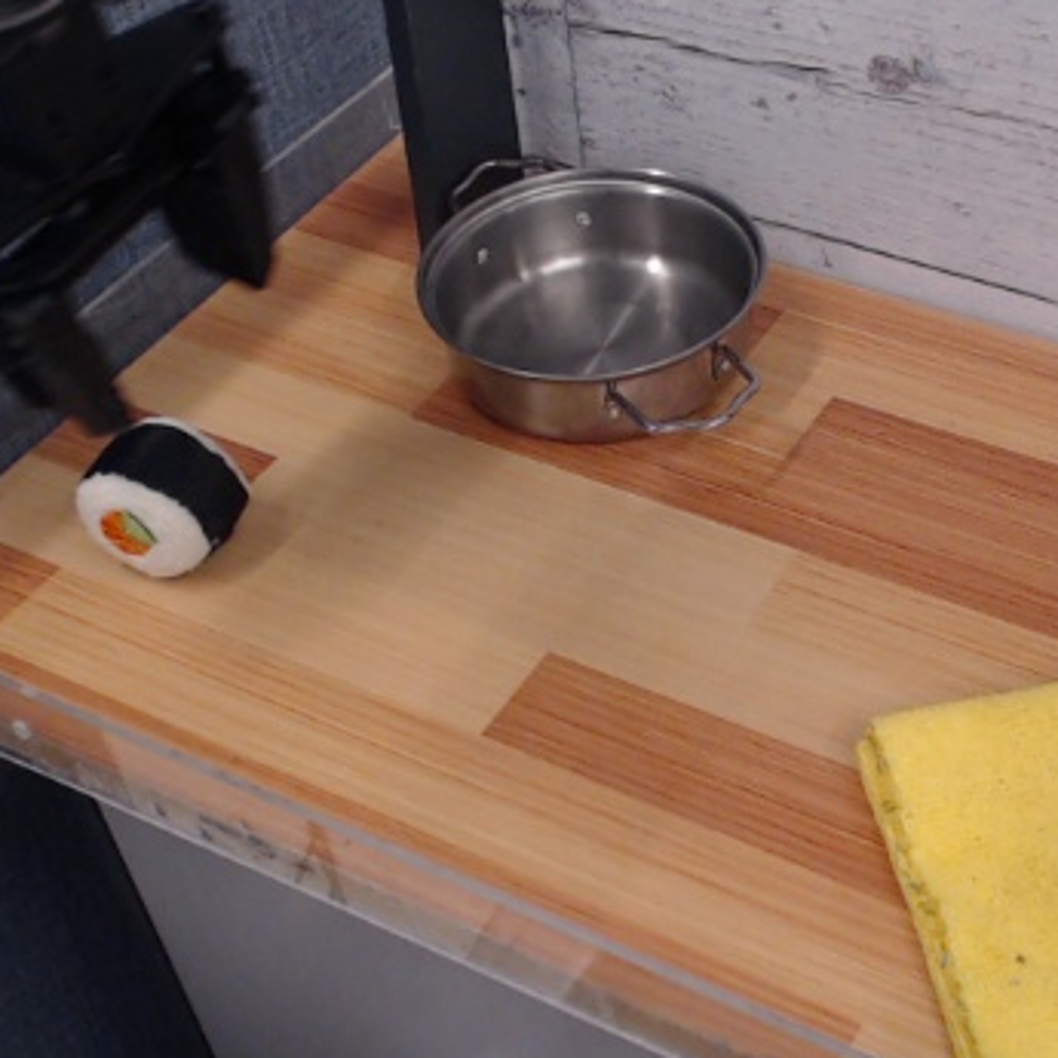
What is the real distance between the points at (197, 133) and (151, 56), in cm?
2.0
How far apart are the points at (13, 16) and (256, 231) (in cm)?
10.2
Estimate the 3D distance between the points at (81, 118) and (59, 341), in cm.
5.0
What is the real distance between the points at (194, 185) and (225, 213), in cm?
1.1
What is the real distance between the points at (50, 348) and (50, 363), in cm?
0.4
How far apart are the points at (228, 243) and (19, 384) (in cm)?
6.2
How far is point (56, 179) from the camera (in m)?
0.401
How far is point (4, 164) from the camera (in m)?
0.407
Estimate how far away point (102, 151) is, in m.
0.408
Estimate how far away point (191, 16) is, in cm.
43.5
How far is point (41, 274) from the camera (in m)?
0.415
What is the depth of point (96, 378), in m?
0.430
